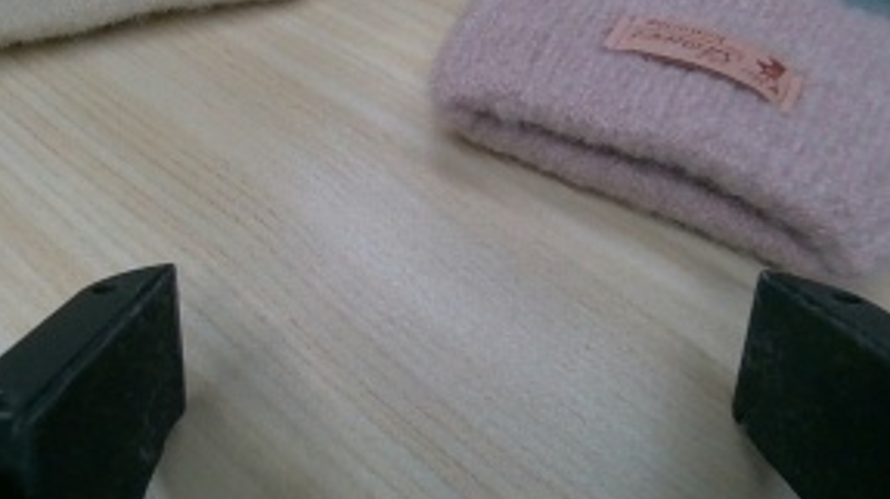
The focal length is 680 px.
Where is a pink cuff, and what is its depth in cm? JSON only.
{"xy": [801, 181], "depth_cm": 9.9}
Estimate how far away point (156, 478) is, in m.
0.096
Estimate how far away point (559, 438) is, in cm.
9.9
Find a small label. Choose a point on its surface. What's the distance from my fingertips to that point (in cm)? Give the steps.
Where the fingertips would meet: pixel (446, 290), depth: about 11.2 cm
Small label: pixel (680, 41), depth: about 11.3 cm
Forward = object depth - fingertip depth = 11.3 - 11.2 = 0.1 cm
Right of the fingertips: about 3.9 cm
Down from the fingertips: about -4.2 cm
Straight-line distance = sqrt(forward^2 + right^2 + down^2) = sqrt(0.1^2 + 3.9^2 + (-4.2)^2) = 5.7 cm
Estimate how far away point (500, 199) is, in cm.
11.9
